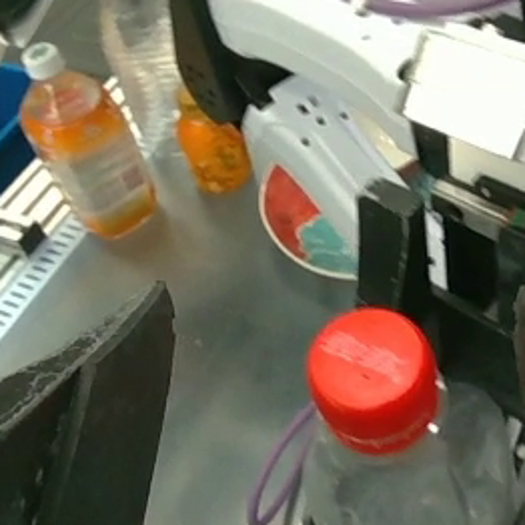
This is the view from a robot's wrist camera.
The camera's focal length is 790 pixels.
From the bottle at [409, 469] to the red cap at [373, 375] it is 0.03 meters.
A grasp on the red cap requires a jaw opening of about 0.03 meters.
